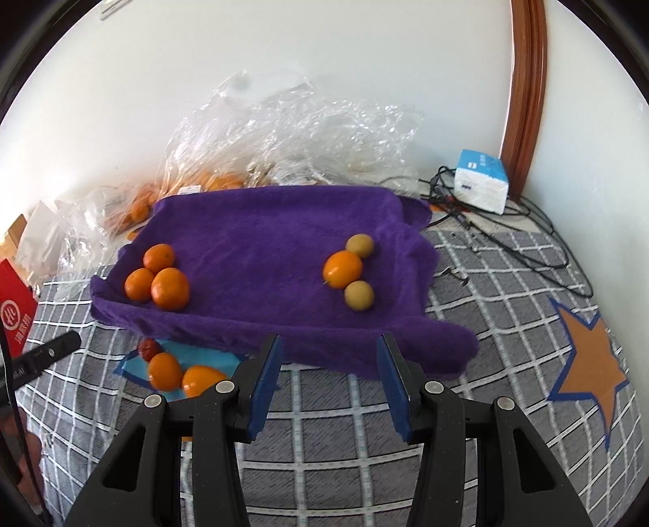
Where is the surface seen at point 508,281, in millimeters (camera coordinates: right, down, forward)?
(200, 6, 227)

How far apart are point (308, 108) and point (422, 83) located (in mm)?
215

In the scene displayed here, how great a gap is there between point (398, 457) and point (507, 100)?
623 millimetres

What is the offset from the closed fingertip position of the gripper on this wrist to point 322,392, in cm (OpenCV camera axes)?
(-0.6, 4.9, 4.1)

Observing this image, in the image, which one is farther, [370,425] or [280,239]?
[280,239]

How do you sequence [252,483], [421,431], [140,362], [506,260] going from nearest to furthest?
[421,431] < [252,483] < [140,362] < [506,260]

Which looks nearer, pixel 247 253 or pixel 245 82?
pixel 247 253

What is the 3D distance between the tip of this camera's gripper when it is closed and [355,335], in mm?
36

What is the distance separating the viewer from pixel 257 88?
32.1cm

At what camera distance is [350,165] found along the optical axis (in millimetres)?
364

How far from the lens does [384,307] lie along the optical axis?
211 mm

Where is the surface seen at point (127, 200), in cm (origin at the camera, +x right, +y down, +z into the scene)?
(-35.0, -13.0, 31.2)

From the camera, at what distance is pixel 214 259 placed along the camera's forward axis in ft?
0.865

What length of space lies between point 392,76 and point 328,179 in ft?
0.788

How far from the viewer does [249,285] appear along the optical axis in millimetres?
236

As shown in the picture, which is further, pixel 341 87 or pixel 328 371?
pixel 341 87

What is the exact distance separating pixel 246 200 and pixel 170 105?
0.923ft

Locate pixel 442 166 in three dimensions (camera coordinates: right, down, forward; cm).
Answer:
(21.2, -20.5, 40.3)

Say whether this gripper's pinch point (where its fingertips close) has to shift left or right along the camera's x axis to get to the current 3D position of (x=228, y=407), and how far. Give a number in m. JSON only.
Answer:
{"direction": "left", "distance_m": 0.033}

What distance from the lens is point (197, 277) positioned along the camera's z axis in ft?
0.807

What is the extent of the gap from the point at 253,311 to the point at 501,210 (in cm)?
37.5

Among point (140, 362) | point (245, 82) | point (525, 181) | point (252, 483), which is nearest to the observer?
point (252, 483)

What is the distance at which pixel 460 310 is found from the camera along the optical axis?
20.3 centimetres

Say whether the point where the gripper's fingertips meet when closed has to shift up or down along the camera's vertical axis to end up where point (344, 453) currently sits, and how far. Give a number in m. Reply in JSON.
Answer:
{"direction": "down", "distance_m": 0.082}

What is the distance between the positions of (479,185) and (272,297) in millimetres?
332

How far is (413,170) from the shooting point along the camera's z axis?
1.167 feet

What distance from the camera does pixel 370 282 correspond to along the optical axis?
23.3cm
